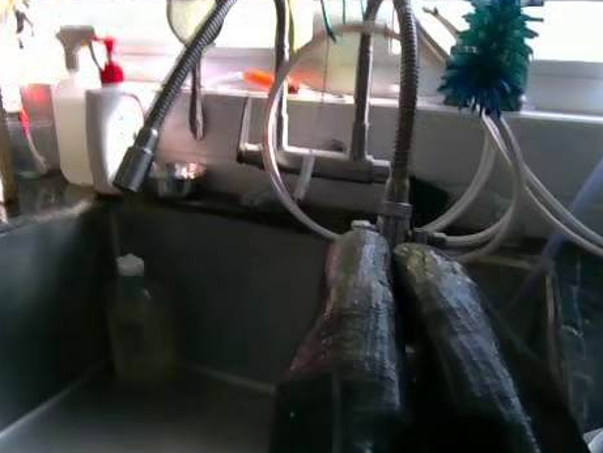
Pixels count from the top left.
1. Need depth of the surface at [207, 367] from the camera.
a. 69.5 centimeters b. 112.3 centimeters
a.
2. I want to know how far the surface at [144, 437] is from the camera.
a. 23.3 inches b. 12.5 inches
a.
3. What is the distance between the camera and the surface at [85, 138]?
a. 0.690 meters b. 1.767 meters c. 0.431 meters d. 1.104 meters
a.
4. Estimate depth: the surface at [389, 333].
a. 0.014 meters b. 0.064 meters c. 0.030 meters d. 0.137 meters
b.
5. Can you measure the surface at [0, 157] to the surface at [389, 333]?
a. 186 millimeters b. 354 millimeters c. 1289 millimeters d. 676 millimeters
d.
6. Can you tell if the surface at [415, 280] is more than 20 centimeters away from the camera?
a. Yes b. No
b.
